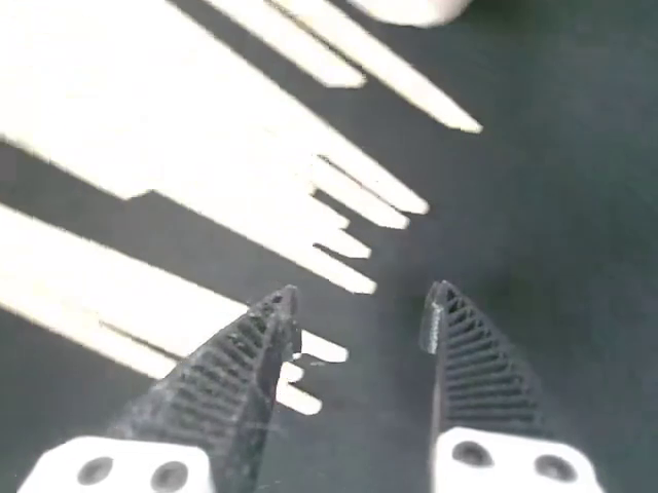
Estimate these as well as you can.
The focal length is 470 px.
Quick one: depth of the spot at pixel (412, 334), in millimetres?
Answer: 190mm
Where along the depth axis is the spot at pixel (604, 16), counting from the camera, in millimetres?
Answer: 184mm
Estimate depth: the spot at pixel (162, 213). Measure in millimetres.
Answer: 177mm
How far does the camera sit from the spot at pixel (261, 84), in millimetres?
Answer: 175mm
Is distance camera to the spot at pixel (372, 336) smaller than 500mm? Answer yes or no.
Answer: Yes
